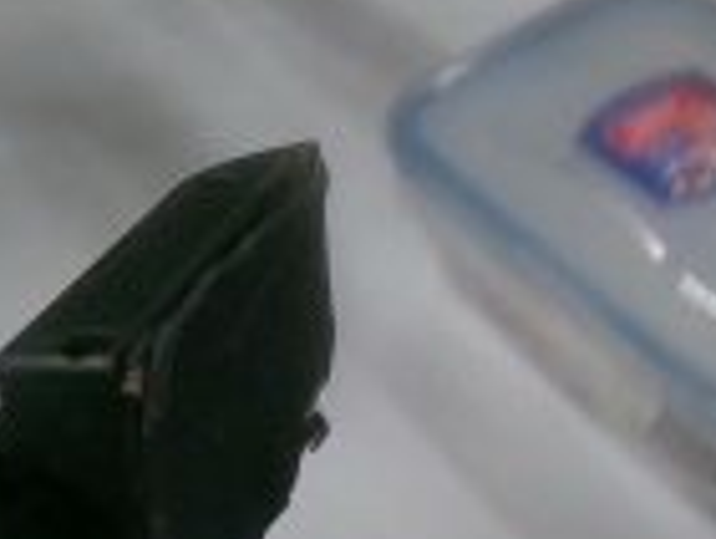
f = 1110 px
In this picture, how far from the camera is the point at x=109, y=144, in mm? 350 millimeters
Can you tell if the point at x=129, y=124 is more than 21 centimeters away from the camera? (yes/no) yes
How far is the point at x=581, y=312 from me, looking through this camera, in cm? 20.2 centimeters
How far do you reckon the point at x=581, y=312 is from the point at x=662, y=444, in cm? 3.0 centimeters
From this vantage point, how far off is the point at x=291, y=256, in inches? 3.5 inches
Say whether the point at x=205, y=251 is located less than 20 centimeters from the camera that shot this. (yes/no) yes
